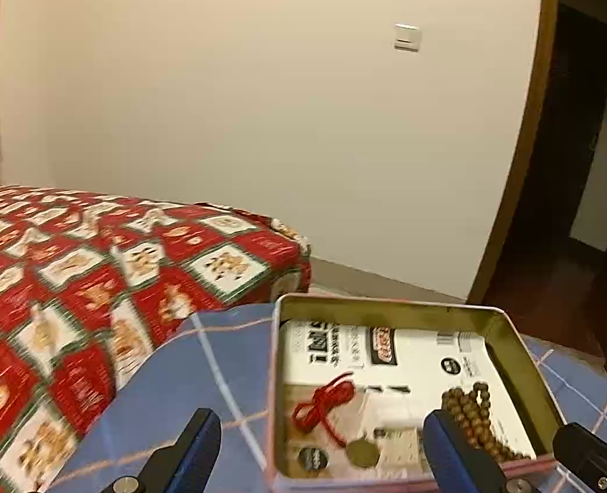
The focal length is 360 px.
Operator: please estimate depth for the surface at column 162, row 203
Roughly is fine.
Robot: 67cm
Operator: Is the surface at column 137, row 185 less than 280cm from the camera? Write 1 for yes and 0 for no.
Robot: 1
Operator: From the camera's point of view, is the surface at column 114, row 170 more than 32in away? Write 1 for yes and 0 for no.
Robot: 1
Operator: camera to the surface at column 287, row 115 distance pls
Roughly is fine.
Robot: 131cm
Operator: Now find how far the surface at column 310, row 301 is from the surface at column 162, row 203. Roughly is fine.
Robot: 50cm
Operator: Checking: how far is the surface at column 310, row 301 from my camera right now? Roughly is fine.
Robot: 27cm
